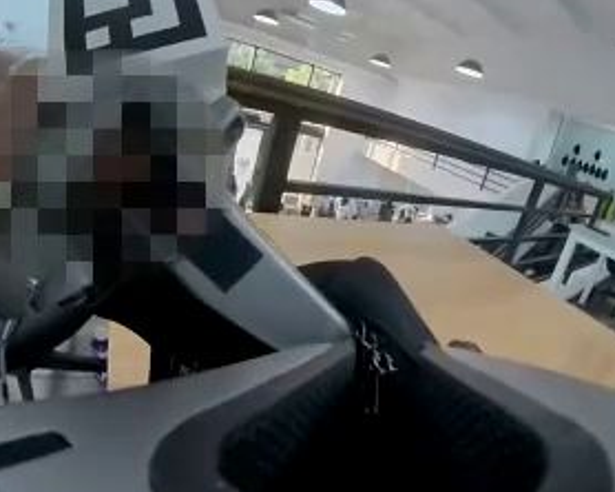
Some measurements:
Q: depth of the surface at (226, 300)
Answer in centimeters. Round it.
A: 12 cm
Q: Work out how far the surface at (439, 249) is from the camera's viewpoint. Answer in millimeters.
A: 736 mm
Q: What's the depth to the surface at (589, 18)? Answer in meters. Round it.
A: 3.29 m
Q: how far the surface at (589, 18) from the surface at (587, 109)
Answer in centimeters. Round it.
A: 163 cm
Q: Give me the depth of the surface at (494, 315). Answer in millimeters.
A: 501 mm
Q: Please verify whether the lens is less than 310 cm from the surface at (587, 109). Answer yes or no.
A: No
